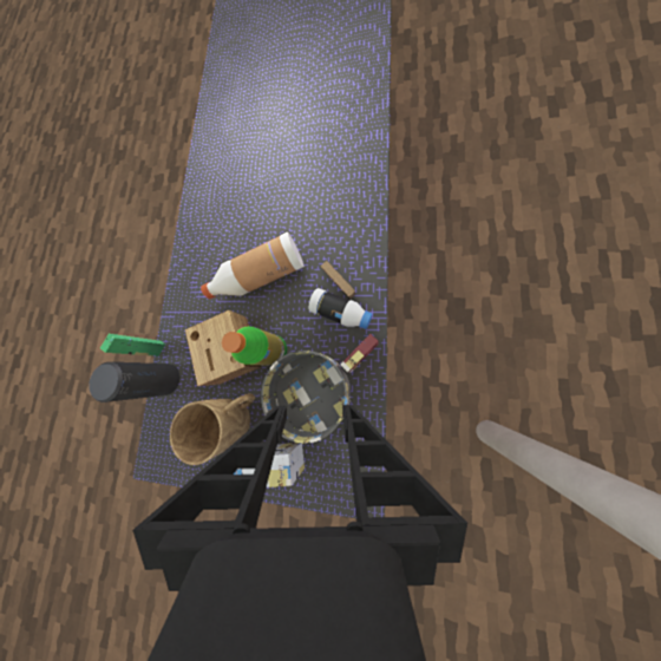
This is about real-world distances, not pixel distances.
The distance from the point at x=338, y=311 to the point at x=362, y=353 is 8.5 cm.
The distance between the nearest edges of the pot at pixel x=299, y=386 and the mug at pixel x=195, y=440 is 2.2 cm.
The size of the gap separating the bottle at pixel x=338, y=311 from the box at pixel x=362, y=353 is 1.5 cm.
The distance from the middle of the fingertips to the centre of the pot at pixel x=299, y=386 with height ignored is 7.8 cm.
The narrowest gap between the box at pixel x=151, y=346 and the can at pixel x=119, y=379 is 2.5 cm.
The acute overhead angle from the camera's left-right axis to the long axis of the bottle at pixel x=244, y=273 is 21 deg.
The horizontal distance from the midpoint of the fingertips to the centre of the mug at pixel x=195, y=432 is 24.9 cm.
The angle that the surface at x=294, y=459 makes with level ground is 89 deg.
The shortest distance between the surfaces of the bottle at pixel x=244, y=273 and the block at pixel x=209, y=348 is 3.8 cm.
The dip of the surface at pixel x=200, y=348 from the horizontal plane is 1 deg.
